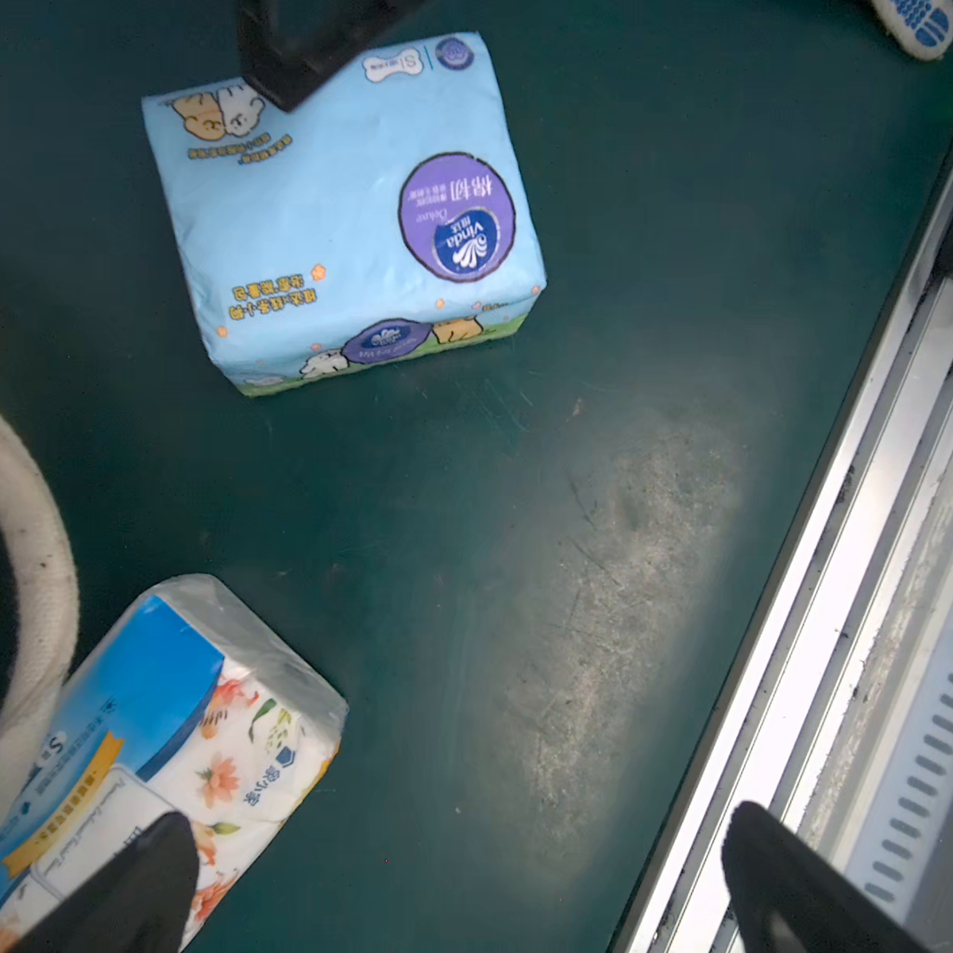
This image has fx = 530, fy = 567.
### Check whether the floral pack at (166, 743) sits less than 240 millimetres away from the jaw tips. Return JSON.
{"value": true}

